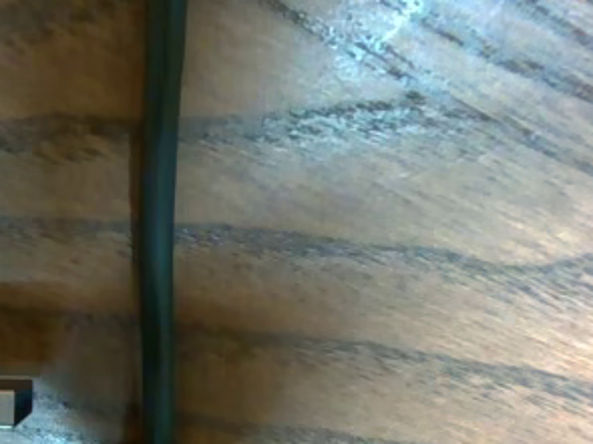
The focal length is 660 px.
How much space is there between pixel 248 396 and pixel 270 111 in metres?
0.04

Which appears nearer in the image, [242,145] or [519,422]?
[242,145]

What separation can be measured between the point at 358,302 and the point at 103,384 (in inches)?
1.38

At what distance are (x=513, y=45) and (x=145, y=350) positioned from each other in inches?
2.18

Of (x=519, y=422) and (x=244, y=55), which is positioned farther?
(x=519, y=422)

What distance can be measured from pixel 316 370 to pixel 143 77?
4.4 centimetres

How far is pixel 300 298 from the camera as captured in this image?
8.4cm

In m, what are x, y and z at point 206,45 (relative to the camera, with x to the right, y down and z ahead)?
(-0.010, -0.019, 0.071)

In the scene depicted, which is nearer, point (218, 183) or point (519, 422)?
point (218, 183)

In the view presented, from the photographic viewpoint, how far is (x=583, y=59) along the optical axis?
0.08 metres

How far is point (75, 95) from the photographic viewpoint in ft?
0.23

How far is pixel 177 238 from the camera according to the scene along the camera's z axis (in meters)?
0.08

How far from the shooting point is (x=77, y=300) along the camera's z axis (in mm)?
78

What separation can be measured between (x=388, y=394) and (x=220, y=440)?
2.4 centimetres

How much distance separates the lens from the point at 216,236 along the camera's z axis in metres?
0.08

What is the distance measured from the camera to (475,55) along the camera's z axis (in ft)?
0.26

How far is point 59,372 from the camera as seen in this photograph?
3.19 inches

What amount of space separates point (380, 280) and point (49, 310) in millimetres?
42

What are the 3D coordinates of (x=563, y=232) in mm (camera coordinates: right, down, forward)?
(32, 2, 88)

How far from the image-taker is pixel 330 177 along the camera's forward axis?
0.261 feet

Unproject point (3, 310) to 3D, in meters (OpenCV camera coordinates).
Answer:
(-0.037, 0.011, 0.077)
